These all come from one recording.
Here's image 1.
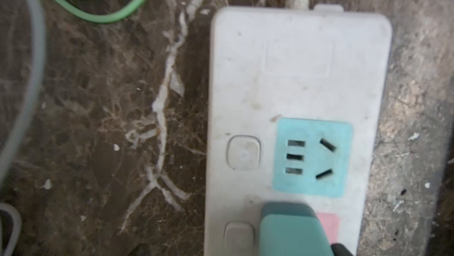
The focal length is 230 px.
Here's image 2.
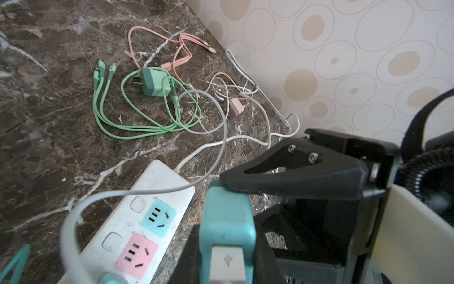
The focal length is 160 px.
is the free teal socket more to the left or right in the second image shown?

left

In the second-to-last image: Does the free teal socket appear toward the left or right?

right

